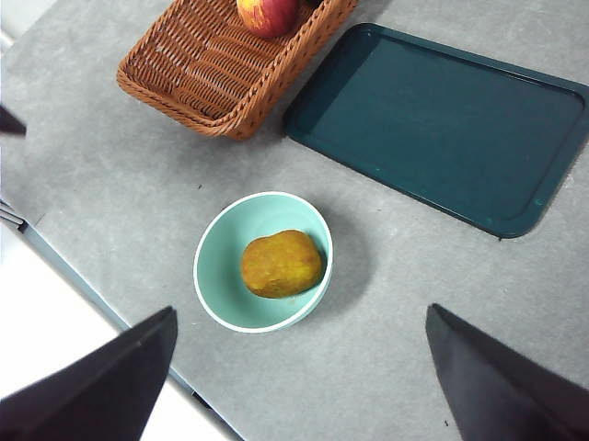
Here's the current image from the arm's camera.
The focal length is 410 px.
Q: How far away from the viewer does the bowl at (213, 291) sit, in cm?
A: 36.7
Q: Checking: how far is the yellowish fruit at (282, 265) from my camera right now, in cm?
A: 34.1
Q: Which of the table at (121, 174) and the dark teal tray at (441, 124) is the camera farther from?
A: table
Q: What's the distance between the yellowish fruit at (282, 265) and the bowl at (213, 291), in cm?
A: 7.3
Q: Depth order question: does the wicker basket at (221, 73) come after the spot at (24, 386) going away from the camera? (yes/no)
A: Yes
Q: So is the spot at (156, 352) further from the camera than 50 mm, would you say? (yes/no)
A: Yes
